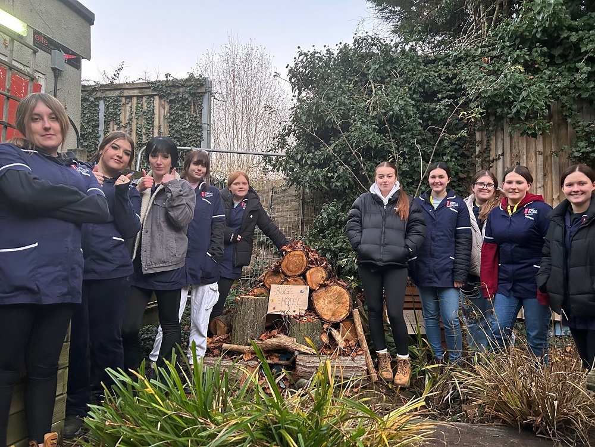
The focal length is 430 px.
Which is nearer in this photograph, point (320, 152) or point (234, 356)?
point (234, 356)

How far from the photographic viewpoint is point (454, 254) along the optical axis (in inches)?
145

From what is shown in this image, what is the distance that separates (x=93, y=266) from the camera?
271cm

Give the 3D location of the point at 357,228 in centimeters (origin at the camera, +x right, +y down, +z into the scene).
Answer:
(53, 4, 379)

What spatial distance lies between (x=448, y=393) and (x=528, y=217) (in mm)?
1457

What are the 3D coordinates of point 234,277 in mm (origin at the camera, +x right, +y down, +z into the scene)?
(-603, 517, 4098)

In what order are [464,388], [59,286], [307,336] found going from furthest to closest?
[307,336], [464,388], [59,286]

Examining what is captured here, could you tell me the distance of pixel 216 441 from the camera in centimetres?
156

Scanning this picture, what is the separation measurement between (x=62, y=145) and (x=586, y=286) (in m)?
3.21

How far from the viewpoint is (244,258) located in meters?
4.20

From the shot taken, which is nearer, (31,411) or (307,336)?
(31,411)

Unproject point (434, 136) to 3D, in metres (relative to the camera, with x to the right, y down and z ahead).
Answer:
(1.94, -1.24, 6.06)

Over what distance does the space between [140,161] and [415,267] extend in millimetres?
4487

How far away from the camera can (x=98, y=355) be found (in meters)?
2.80

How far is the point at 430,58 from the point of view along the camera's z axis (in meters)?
6.20

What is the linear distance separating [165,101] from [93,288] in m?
7.78

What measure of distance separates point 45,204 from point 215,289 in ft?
5.87

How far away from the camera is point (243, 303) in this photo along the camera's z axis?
4152mm

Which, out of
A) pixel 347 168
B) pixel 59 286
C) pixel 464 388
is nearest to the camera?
pixel 59 286

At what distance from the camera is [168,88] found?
9.61 meters

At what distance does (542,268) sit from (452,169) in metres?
3.01

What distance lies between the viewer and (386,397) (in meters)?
3.24

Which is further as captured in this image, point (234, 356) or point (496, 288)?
point (234, 356)
